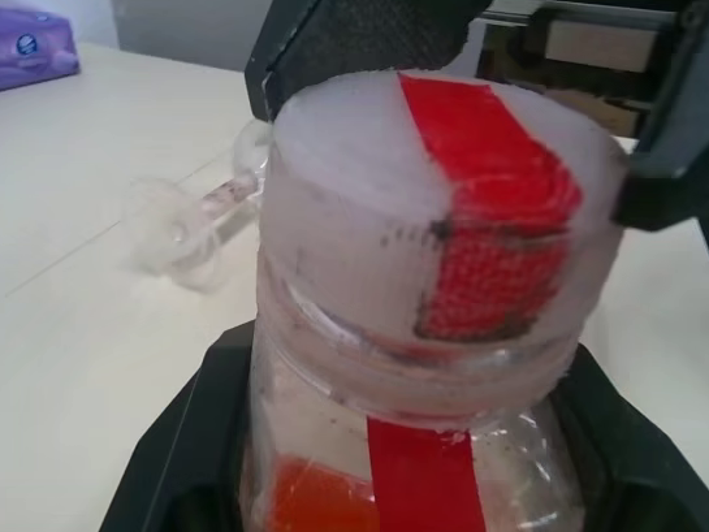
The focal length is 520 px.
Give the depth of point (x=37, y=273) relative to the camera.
From where the picture was taken, point (x=37, y=273) is about 11.5 inches away.
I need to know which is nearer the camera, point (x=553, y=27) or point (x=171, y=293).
From the camera's viewpoint, the closer of point (x=553, y=27) and point (x=171, y=293) is point (x=553, y=27).
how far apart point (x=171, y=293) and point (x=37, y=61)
Measured in 3D, the distance from point (x=171, y=293) to point (x=37, y=61) is 18.2 inches.
